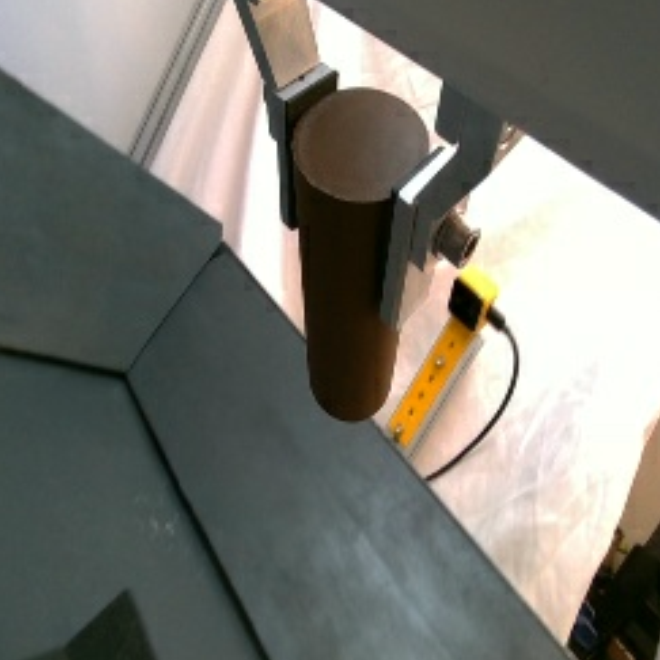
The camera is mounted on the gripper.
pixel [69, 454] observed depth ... 15 in
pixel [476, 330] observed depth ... 19 in
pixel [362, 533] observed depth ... 16 in
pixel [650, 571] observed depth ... 140 in
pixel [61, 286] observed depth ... 18 in
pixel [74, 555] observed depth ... 12 in
